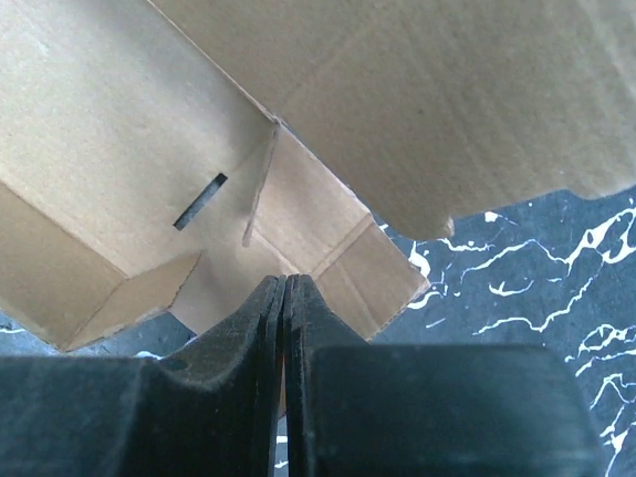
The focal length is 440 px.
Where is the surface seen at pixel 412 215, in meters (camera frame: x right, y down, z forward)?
(0.022, -0.006, 0.103)

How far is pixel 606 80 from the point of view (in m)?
0.06

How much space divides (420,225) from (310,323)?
35 mm

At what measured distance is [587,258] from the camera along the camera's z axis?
0.803ft

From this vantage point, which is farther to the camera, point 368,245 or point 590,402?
point 590,402

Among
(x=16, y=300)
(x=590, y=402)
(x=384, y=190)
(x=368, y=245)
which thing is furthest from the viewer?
(x=590, y=402)

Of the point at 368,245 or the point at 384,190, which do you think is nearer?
the point at 384,190

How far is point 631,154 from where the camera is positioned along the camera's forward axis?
0.07 meters

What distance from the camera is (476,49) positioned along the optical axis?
0.07m

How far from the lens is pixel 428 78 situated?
8.0 centimetres

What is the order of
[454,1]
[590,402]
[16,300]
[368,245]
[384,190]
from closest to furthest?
[454,1]
[384,190]
[16,300]
[368,245]
[590,402]

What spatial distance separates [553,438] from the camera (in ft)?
0.11

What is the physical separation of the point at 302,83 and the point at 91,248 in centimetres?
12.2

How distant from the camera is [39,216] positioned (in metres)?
0.17

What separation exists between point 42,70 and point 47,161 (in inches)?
1.31

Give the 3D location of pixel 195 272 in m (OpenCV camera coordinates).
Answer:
(-0.051, 0.014, 0.181)

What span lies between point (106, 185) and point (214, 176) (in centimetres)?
4.3

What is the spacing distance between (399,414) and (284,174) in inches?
5.66

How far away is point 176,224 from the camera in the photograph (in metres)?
0.18

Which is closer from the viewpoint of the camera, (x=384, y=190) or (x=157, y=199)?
(x=384, y=190)

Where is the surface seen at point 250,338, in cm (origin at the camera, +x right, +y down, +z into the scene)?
(-1.4, 2.0, 8.9)

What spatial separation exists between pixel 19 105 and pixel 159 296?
0.300 feet

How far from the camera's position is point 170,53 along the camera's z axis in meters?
0.16
